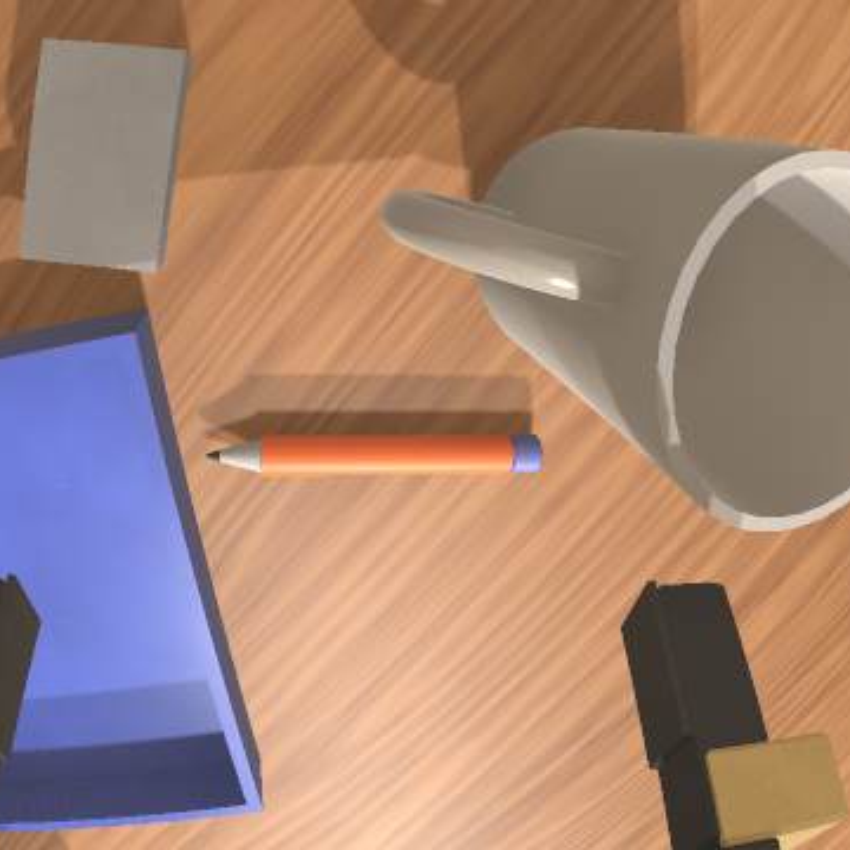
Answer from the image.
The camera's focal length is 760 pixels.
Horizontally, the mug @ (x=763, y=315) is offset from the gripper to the right.
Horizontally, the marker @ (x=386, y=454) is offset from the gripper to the right.
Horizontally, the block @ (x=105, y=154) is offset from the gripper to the left.
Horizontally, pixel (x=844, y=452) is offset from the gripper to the right.
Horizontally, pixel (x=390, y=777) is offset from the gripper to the right.
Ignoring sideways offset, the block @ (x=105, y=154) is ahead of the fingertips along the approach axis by 9.4 cm.
